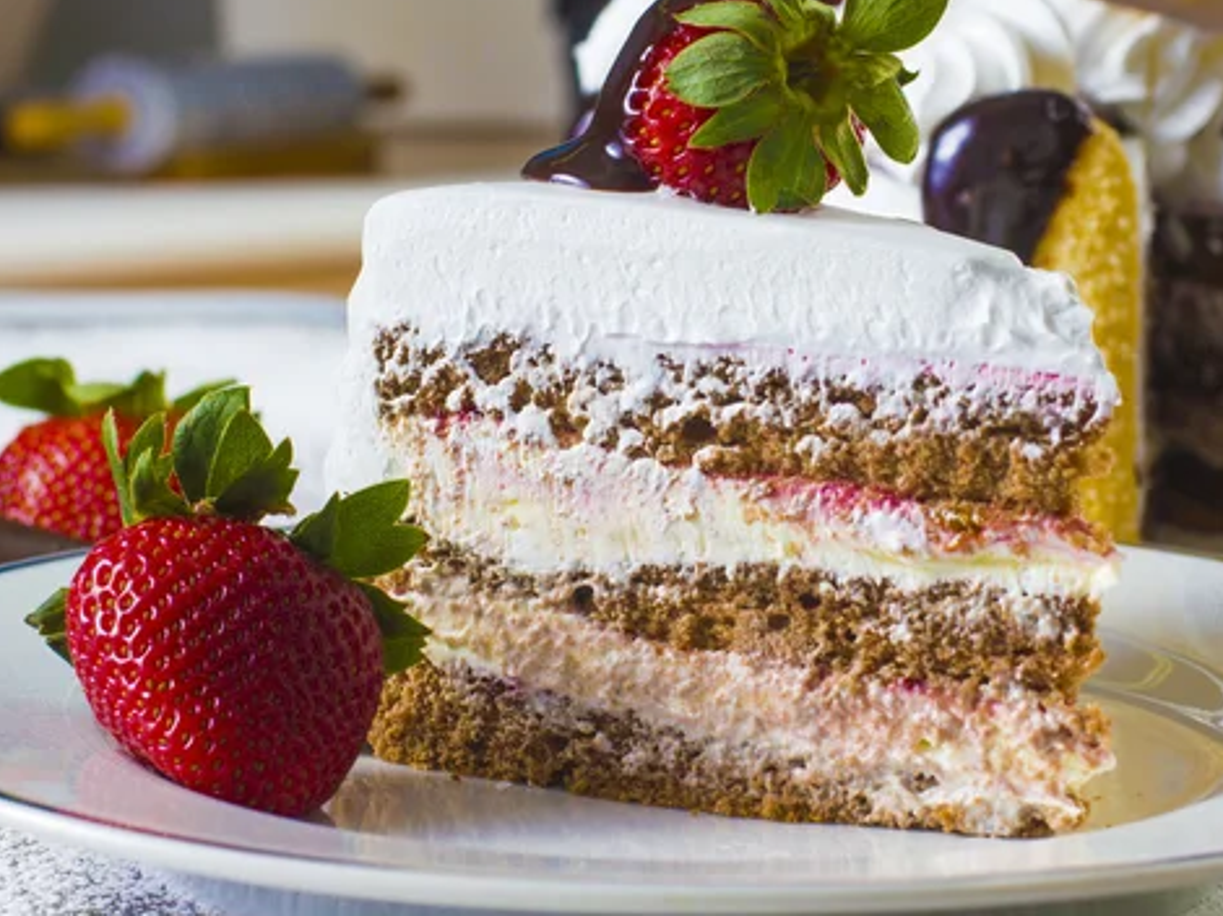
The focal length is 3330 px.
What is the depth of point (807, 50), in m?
0.398
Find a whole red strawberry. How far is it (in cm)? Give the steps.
Location: (238, 612)
Endpoints: (186, 420), (290, 810)
Span in the image = √((290 − 186)² + (810 − 420)²) = 404 px
Physical span ≈ 4.5 cm
Distance = focal length × physical span / span in the image = 3330 × 4.5 / 404 = 37.1 cm
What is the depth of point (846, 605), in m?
0.410
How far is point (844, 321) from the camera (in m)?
0.399
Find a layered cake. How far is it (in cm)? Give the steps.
Location: (742, 446)
Endpoints: (633, 24), (860, 821)
Span in the image = √((860 − 633)² + (821 − 24)²) = 829 px
Physical span ≈ 10.1 cm
Distance = focal length × physical span / span in the image = 3330 × 10.1 / 829 = 40.6 cm
